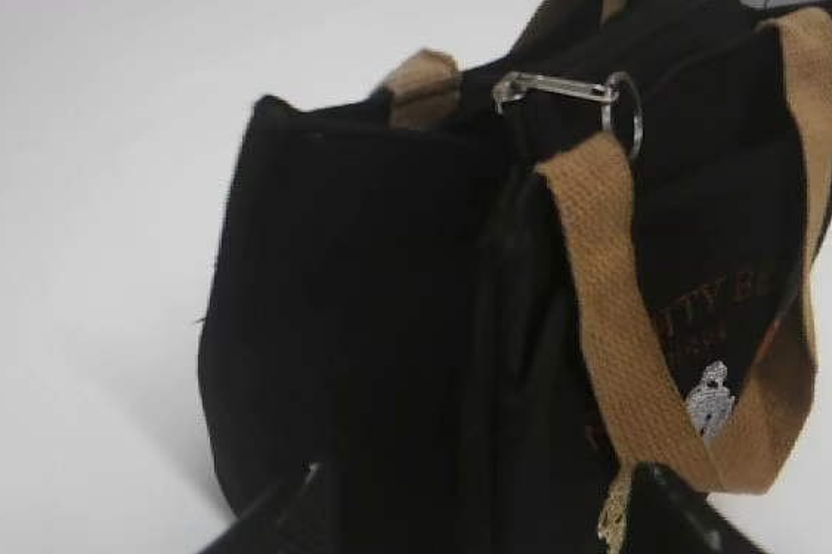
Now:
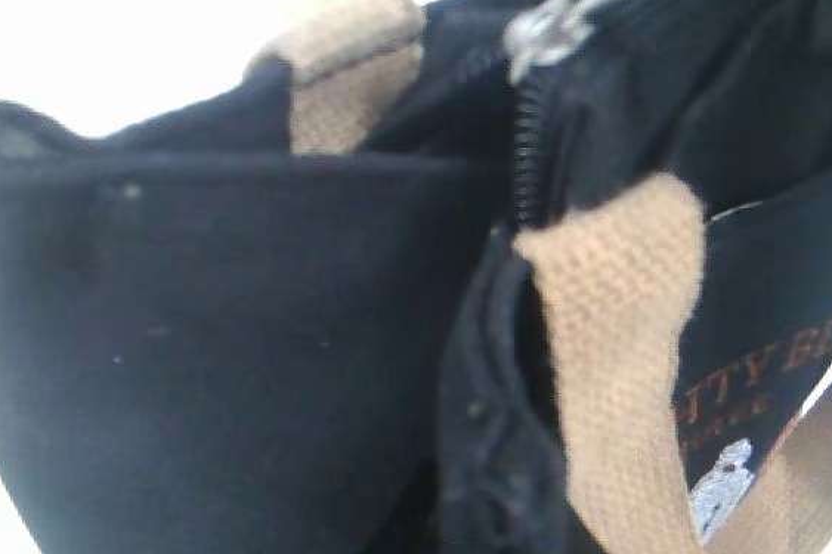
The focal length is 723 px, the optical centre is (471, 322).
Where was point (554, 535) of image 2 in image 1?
on the gripper
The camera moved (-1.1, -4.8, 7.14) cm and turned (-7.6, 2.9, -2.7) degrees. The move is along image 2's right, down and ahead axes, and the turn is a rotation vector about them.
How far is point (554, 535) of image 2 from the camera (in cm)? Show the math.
In image 1: it moves with the camera, so can't triangulate
Depth ≈ 8.9 cm
